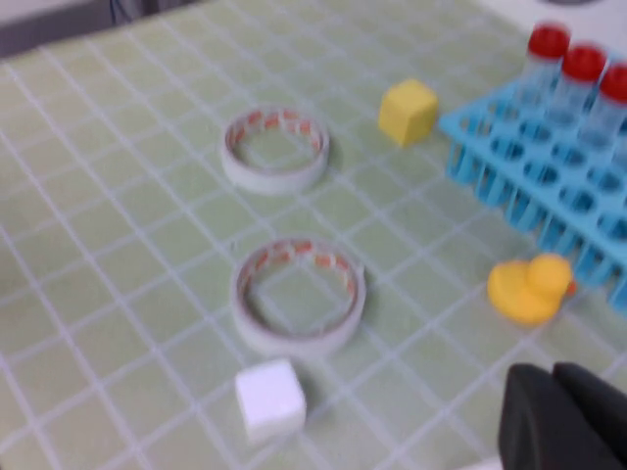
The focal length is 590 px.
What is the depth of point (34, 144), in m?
0.548
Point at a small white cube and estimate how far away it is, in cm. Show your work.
Location: (269, 396)
Edge pixels: (259, 365), (282, 435)
Apparent size = √((282 - 259)² + (435 - 365)²) = 74 px
Physical size ≈ 4.5 cm
Distance from the camera = focal length · physical size / apparent size = 590 · 4.5 / 74 = 35.9 cm
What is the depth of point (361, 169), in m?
0.543
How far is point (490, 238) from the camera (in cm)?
49.3
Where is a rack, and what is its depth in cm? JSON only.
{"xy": [529, 166], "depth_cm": 48.9}
